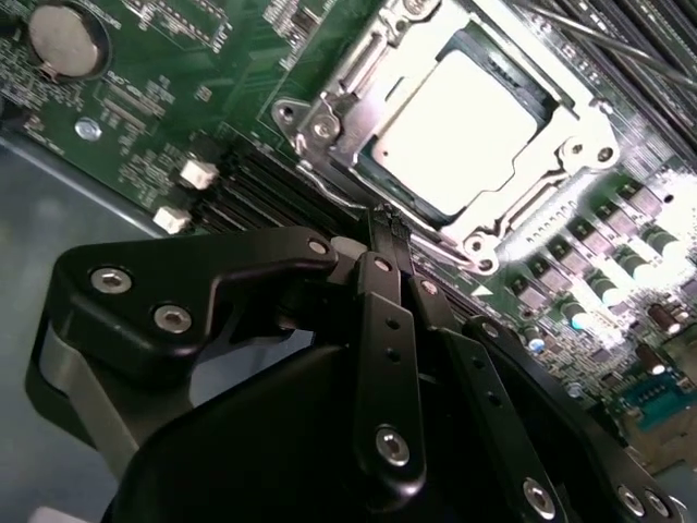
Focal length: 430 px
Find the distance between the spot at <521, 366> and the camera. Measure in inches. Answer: about 4.2 in
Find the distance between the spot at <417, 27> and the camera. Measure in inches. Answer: about 4.9 in
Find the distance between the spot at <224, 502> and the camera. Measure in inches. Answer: about 2.1 in
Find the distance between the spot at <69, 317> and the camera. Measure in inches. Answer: about 2.7 in
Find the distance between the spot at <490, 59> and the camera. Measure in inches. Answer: about 5.2 in
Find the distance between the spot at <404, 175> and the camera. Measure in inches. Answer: about 5.7 in
